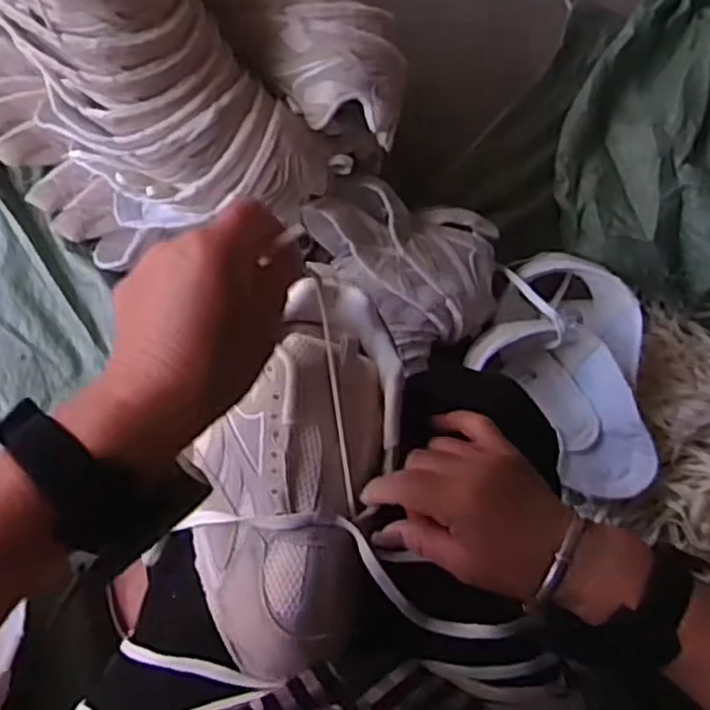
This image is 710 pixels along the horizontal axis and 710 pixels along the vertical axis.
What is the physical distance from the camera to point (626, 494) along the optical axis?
32.01 inches

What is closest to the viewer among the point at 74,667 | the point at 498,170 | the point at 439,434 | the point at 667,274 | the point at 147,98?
the point at 439,434

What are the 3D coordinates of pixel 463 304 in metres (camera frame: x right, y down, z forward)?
(0.120, -0.057, 0.824)

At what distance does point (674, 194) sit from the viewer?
95.1 cm

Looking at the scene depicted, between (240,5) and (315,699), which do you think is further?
(240,5)

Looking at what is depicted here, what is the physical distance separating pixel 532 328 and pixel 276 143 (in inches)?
13.43

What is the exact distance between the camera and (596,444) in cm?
85.2

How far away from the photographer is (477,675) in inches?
18.57

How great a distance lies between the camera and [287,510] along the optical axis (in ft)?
1.474

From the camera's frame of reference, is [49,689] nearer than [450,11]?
Yes

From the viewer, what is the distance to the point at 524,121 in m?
1.088

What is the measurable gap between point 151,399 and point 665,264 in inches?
32.60

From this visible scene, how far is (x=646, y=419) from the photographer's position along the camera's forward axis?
84.8 cm

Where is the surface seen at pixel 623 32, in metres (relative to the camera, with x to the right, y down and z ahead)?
(0.382, -0.459, 1.056)

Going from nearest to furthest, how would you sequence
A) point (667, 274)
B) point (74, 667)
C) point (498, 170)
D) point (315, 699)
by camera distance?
1. point (315, 699)
2. point (74, 667)
3. point (667, 274)
4. point (498, 170)

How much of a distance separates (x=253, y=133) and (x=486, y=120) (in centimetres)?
51.8

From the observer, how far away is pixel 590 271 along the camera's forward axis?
34.31 inches

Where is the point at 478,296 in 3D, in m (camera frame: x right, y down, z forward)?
(0.139, -0.066, 0.839)

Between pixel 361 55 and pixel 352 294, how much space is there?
13.00 inches

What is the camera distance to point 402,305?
31.52 inches

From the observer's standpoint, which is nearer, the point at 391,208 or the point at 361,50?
the point at 361,50

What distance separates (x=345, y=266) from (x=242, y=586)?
436mm

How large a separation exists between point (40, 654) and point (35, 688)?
0.114 feet
